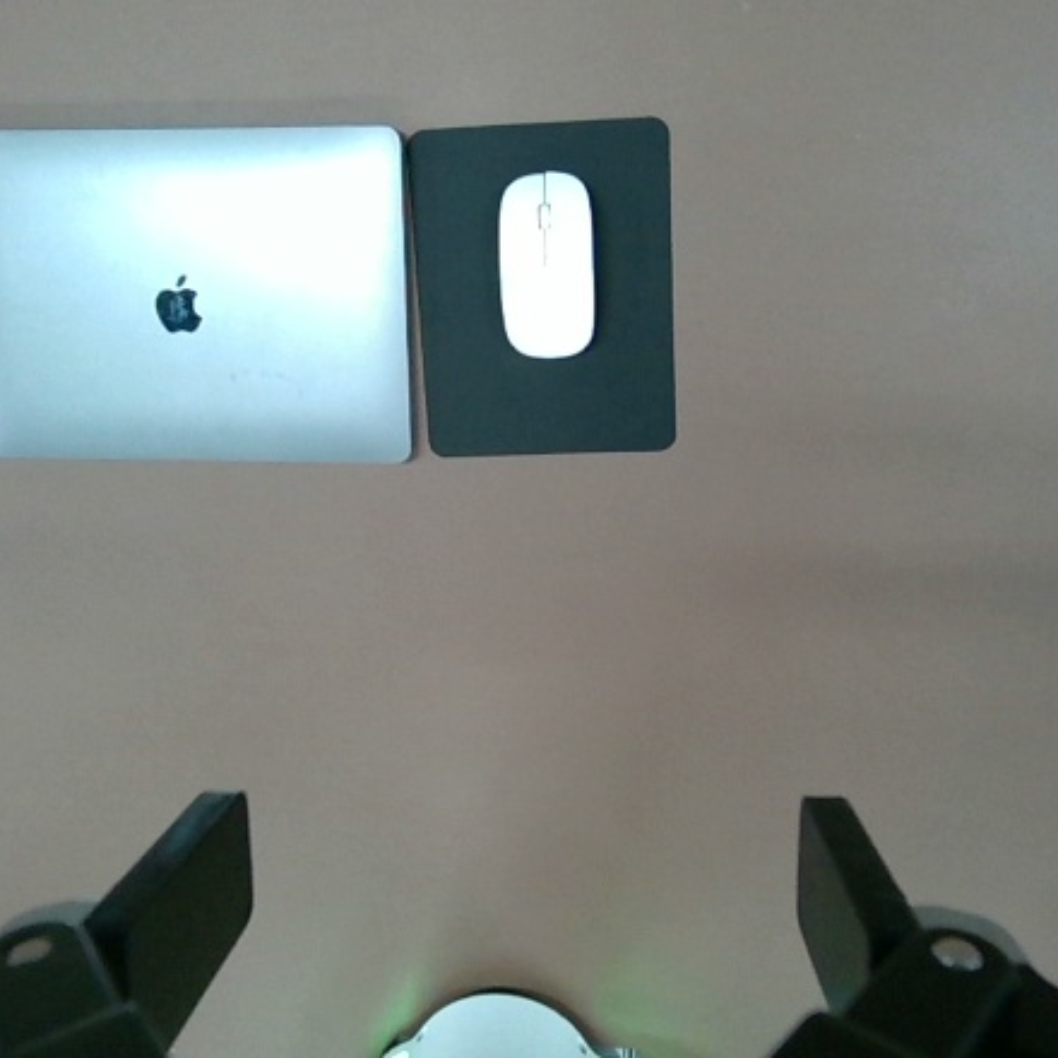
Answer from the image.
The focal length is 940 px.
1. Consider two statements: the silver laptop is to the right of the white mouse, and the silver laptop is to the left of the white mouse. Which statement holds, the first claim or the second claim?
the second claim
2. If the silver laptop were set centered on the white mouse, would some of the white mouse still show around it when seen from above?
no
3. When carrying the silver laptop past obstacles, does the arm need less clearance than with the white mouse?
no
4. To shrink the gap between the silver laptop and the white mouse, which way in the picture should the silver laptop be slid, right or left?
right
